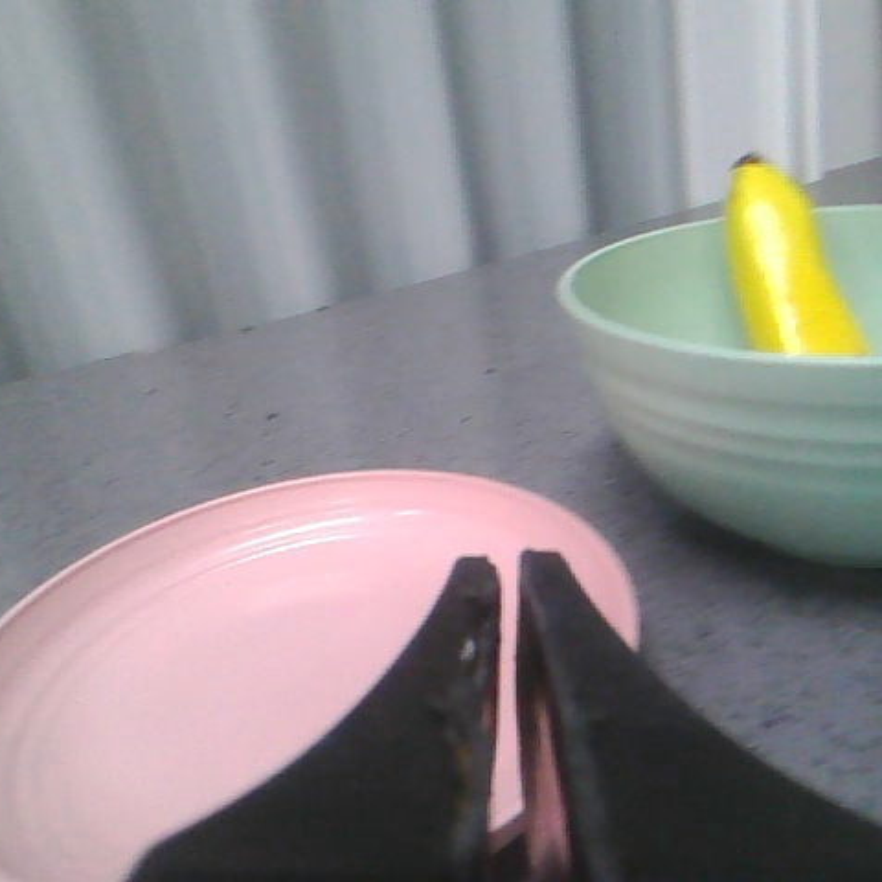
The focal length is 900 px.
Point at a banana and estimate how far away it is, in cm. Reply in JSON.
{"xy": [781, 267], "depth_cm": 37.1}
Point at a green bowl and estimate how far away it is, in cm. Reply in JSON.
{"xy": [833, 423], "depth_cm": 23.8}
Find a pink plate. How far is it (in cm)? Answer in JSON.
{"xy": [192, 644], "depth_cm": 30.1}
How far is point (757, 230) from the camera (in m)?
0.378
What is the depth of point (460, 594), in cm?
9.8
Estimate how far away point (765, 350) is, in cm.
36.3
